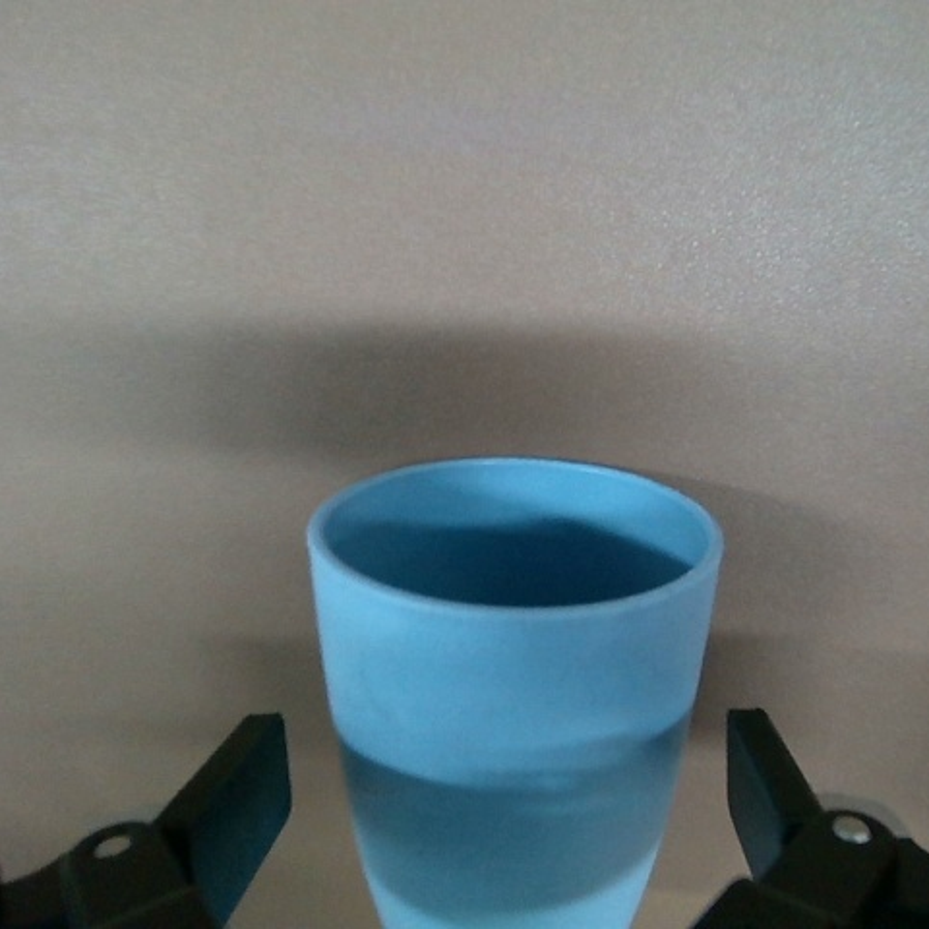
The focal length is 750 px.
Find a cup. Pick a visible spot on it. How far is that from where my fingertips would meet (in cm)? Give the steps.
Where the fingertips would meet: at (511, 740), depth ≈ 16.4 cm
Cup: at (506, 759), depth ≈ 11.9 cm
Ahead = object depth - fingertip depth = 11.9 - 16.4 = -4.5 cm
Right of the fingertips ≈ 0.2 cm
Down from the fingertips ≈ -1.3 cm
Straight-line distance = √(ahead² + right² + down²) = √((-4.5)² + 0.2² + (-1.3)²) = 4.7 cm
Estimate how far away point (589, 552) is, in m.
0.169
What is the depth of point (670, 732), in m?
0.135
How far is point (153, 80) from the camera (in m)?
0.159
